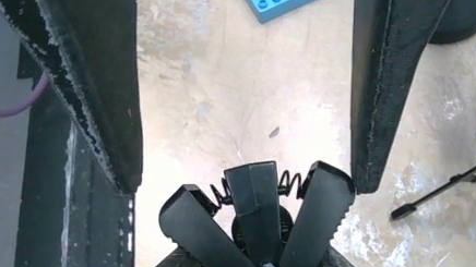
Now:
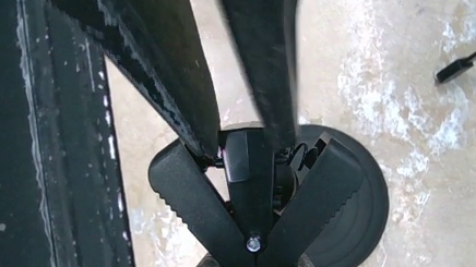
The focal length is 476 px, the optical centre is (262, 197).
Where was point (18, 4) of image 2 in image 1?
[72, 123]
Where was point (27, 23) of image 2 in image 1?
[76, 137]
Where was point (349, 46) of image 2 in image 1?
hidden
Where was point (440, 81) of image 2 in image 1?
[393, 218]
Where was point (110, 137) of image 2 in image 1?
[130, 233]
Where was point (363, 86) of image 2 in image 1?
hidden
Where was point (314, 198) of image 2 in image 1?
moved
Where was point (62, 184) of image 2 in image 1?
out of view
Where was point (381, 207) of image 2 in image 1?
out of view
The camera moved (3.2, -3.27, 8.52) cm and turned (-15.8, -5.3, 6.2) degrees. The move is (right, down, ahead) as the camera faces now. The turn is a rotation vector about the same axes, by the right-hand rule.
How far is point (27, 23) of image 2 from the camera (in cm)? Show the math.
Same point in image 1: (76, 137)
Lens distortion: small
Without the rotation = (76, 137) rotated by (15.8, 5.3, -6.2) degrees = (102, 19)
Disparity in x = 102 − 27 = 75 px
Pixels from centre = 102 − 262 = -160 px
Depth = (focal length × move right − pixels from centre × move ahead) / disparity = (476 × 3.2 − (-160) × 8.52) / 75 = (1523.2 − (-1363.2)) / 75 = 2886.4 / 75 = 38.5 cm
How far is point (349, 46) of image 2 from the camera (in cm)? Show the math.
Same point in image 1: hidden, so can't triangulate
Depth ≈ 33.6 cm
